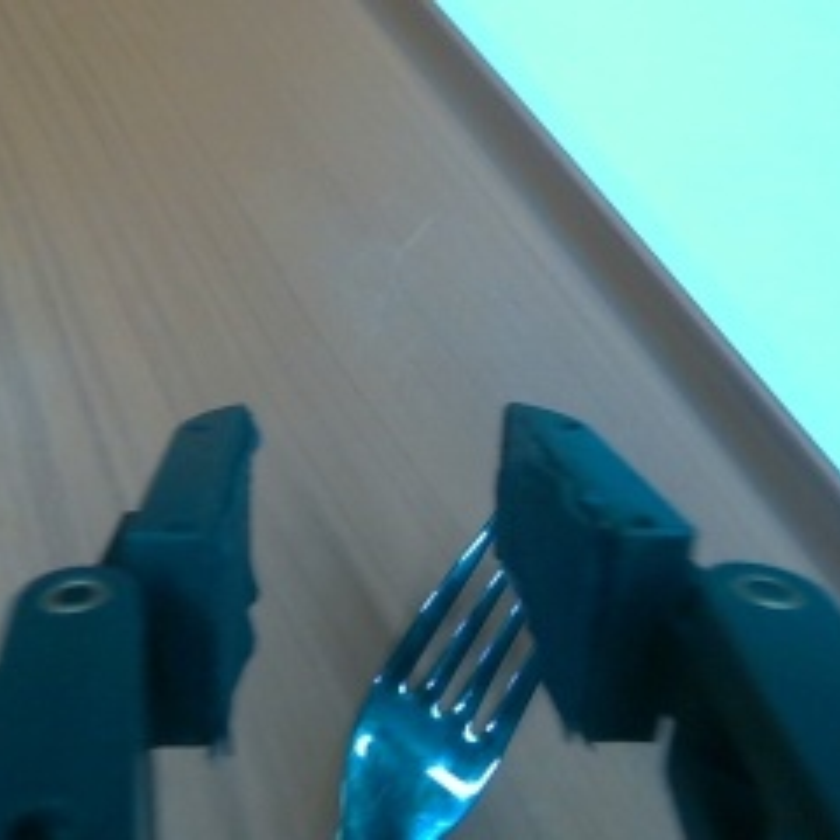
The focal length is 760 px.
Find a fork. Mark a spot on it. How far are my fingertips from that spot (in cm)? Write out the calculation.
Where the fingertips would meet: at (370, 464), depth: about 11.2 cm
Fork: at (421, 750), depth: about 13.1 cm
Forward = object depth - fingertip depth = 13.1 - 11.2 = 1.9 cm
Right of the fingertips: about 1.0 cm
Down from the fingertips: about 5.1 cm
Total distance = sqrt(forward^2 + right^2 + down^2) = sqrt(1.9^2 + 1.0^2 + 5.1^2) = 5.5 cm
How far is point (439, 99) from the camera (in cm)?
18.9
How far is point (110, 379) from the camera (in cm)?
16.1
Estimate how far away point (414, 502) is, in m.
0.150
